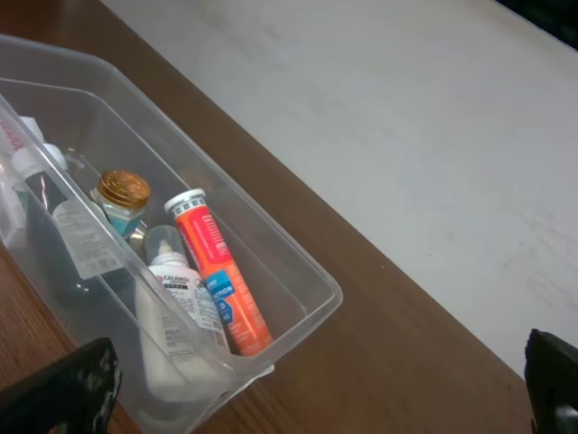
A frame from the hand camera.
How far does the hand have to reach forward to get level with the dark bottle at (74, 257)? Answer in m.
0.143 m
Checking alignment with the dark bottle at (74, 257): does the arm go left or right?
Left
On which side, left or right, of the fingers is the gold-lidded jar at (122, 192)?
Left
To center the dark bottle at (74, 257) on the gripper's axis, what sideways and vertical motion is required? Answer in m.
0.151 m left, 0.057 m down
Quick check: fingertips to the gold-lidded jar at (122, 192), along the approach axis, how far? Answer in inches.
8.7 in
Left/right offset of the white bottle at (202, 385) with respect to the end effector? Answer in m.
0.060 m left
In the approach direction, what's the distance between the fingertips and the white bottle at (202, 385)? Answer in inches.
3.6 in
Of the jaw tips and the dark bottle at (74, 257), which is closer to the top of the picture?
The dark bottle at (74, 257)
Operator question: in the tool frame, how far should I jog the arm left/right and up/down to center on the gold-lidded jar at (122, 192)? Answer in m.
0.151 m left, 0.042 m down
